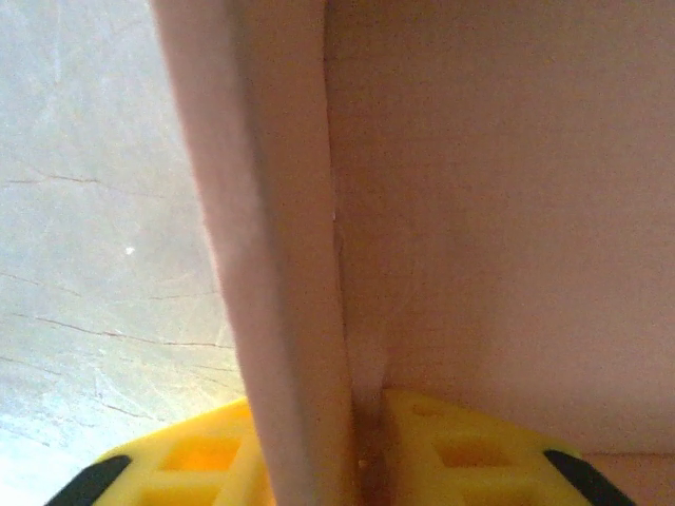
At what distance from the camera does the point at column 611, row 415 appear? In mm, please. It's roughly 93 millimetres from the lens.
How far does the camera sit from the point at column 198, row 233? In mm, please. Somewhere near 78 millimetres.
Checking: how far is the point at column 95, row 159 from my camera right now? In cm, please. Depth: 7.3 centimetres.
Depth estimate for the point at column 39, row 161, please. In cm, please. It's about 7.3 centimetres away.
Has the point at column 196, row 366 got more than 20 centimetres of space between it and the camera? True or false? False
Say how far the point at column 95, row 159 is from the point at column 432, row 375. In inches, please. Roughly 3.2 inches in a straight line.
